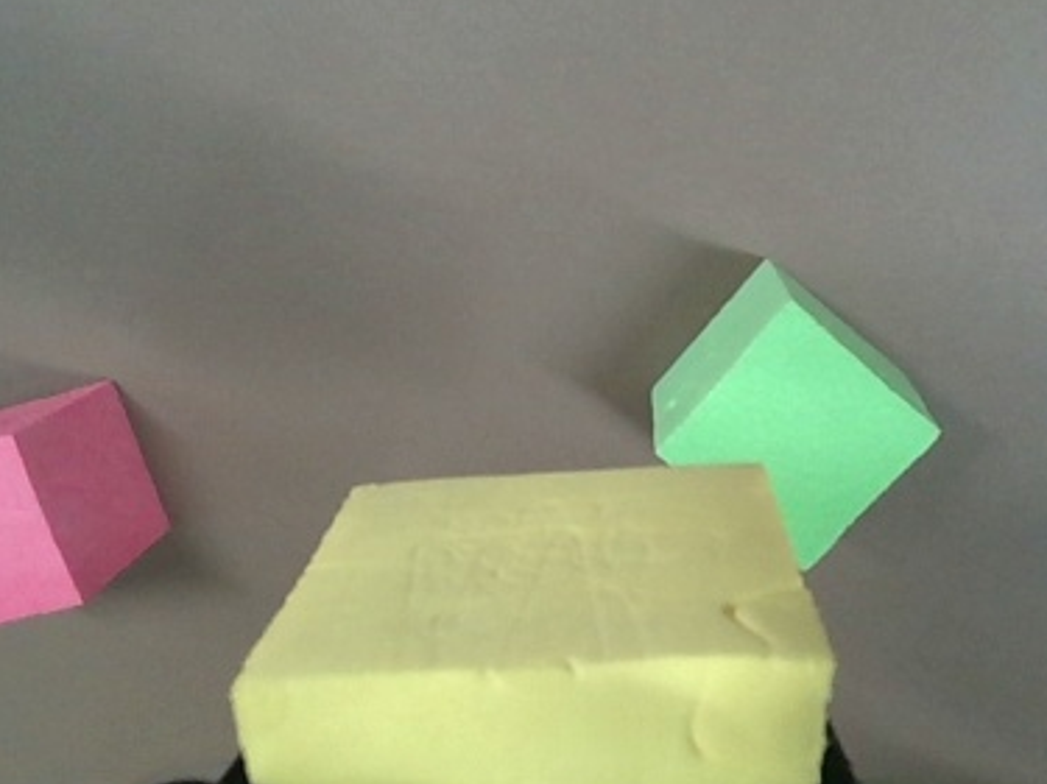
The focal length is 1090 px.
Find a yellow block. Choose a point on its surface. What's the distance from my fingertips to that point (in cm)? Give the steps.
Where the fingertips would meet: pixel (560, 744), depth ≈ 16.4 cm
Yellow block: pixel (529, 701), depth ≈ 11.2 cm
Forward = object depth − fingertip depth = 11.2 − 16.4 = -5.2 cm
Right of the fingertips ≈ 0.0 cm
Down from the fingertips ≈ -2.4 cm
Total distance = √(forward² + right² + down²) = √((-5.2)² + 0.0² + (-2.4)²) = 5.7 cm
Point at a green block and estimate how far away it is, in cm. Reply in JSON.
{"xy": [777, 386], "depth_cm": 30.8}
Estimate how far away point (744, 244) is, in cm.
35.9
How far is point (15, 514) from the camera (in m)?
0.33
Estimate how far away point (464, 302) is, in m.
0.37
